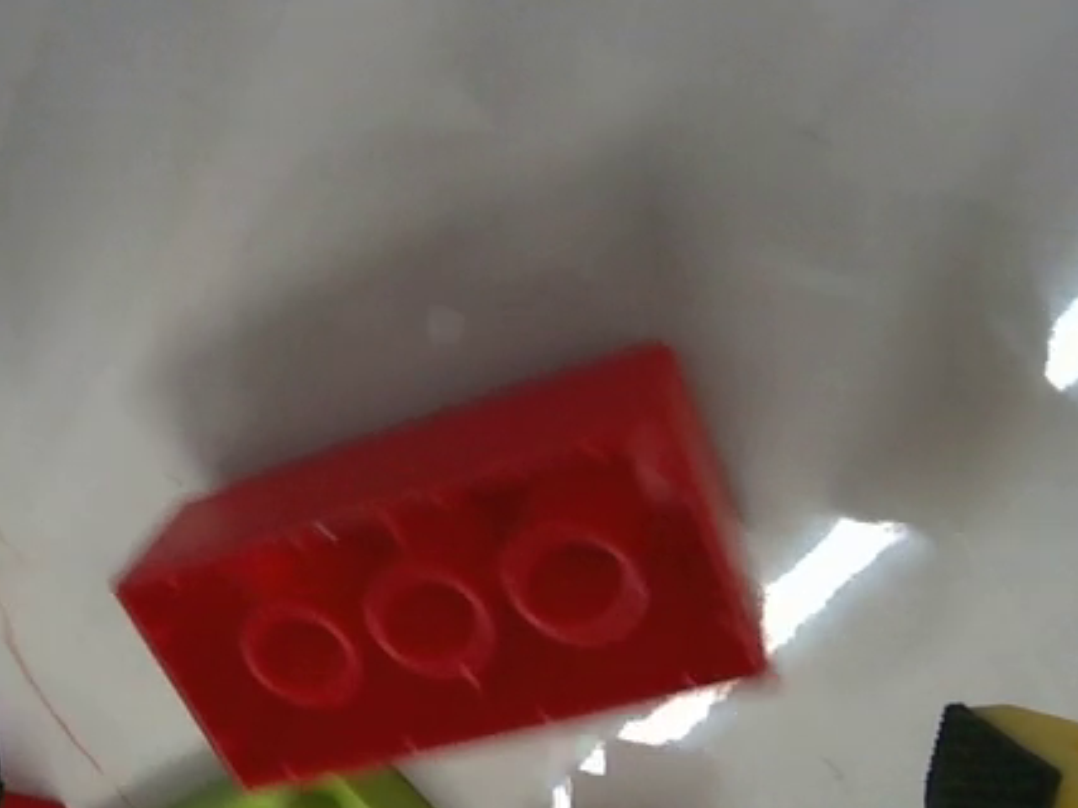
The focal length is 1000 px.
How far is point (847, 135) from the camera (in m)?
0.10
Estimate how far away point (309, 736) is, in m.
0.11
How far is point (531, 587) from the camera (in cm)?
9.8
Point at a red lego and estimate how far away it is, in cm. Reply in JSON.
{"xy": [508, 561], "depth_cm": 9.7}
